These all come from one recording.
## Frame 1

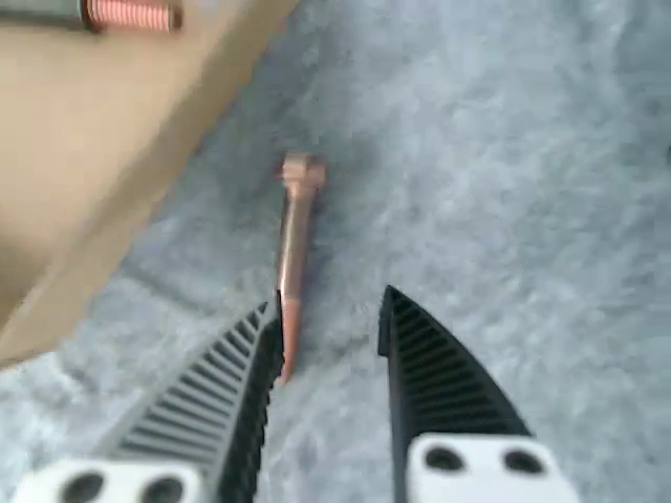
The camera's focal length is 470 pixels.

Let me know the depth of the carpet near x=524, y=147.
~6.3 in
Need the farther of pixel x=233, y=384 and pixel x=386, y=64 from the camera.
Pixel x=386, y=64
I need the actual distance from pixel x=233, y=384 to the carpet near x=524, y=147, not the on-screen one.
~4.8 in
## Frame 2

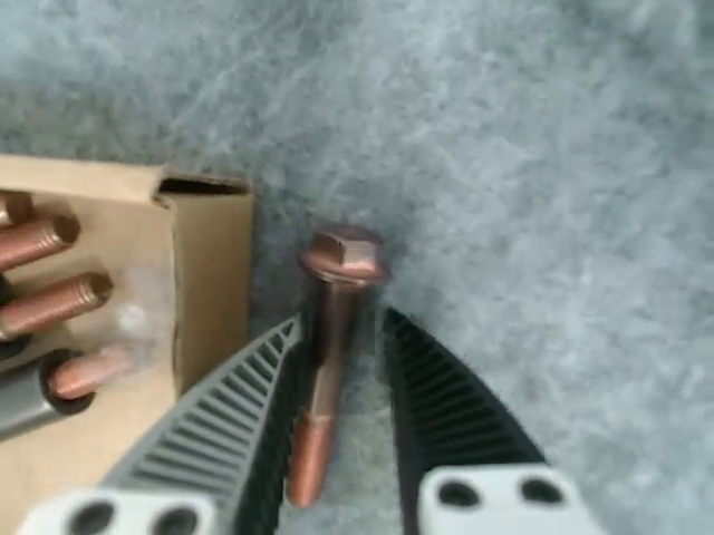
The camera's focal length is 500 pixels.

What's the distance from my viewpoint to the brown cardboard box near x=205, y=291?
~4.7 in
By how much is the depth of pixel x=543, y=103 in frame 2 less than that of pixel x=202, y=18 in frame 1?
1.3 in
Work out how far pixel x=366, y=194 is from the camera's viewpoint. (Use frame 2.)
~5.5 in
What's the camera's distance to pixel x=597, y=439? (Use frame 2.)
~5.6 in
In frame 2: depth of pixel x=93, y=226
~5.9 in
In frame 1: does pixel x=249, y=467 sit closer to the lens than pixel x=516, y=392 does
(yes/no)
Yes
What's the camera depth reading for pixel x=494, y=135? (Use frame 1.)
~6.4 in
